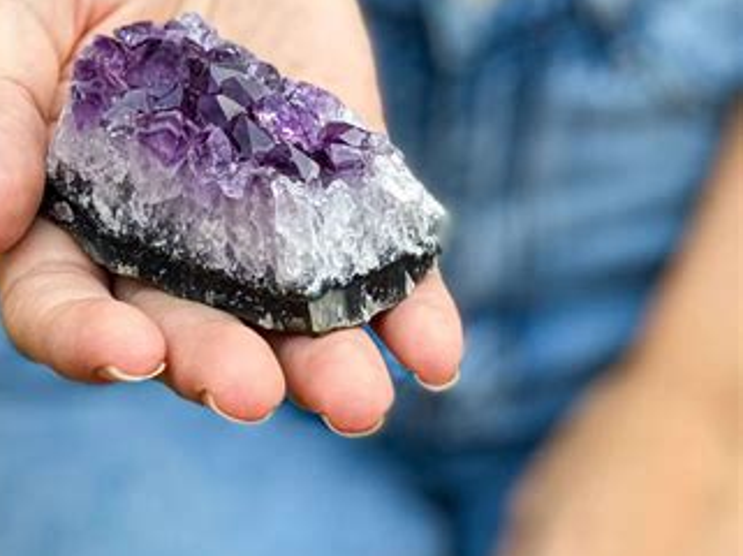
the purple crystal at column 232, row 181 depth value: 0.51 meters.
